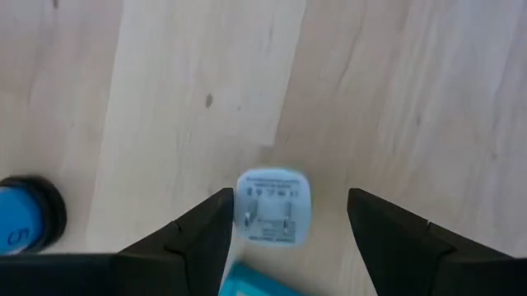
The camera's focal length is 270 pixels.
The white charger plug located at (272, 208) is located 1 cm from the end effector's fingertips.
